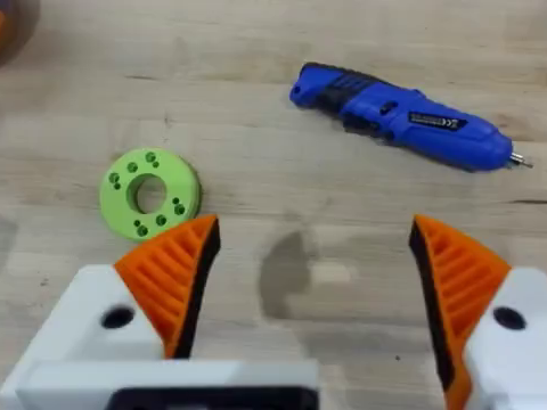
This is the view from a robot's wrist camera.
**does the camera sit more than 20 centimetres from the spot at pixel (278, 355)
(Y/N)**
Y.

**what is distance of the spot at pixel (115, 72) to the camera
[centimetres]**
43.2 centimetres.

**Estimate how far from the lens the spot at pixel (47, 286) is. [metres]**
0.409 metres.

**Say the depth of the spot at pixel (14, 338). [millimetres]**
406 millimetres.

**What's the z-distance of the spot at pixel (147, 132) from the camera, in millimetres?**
421 millimetres.

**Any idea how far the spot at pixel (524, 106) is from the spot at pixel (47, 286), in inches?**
19.4 inches.

